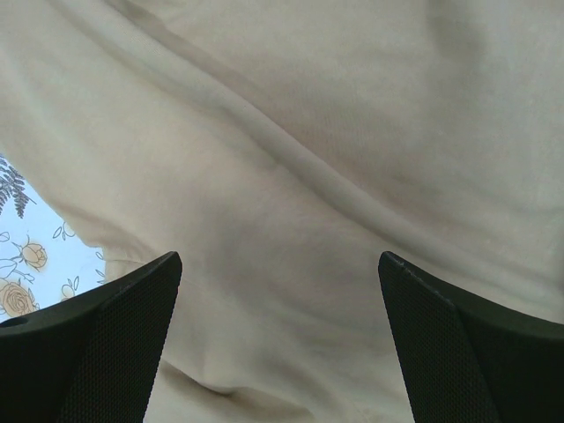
<question>Quick one: depth of point (67, 261)?
A) 34.7 cm B) 21.2 cm</question>
<answer>B</answer>
<question>Is the gap between the camera and point (95, 93) smaller than 39 cm?
A) Yes B) No</question>
<answer>A</answer>
<question>Give me the depth of point (472, 272).
A) 27.6 cm B) 15.8 cm</question>
<answer>B</answer>
<question>Find out if point (64, 122) is farther than 30 cm from the camera
A) Yes B) No</question>
<answer>B</answer>
<question>Are the camera and point (334, 277) separated by more than 40 cm?
A) No B) Yes</question>
<answer>A</answer>
<question>At what distance from the camera does point (386, 144) appear?
A) 51.9 cm B) 15.7 cm C) 34.8 cm D) 23.4 cm</question>
<answer>B</answer>
<question>Tell me how far into the scene point (507, 263) sits, measured from the camera.
A) 2.2 cm B) 4.2 cm C) 15.4 cm D) 8.0 cm</question>
<answer>C</answer>
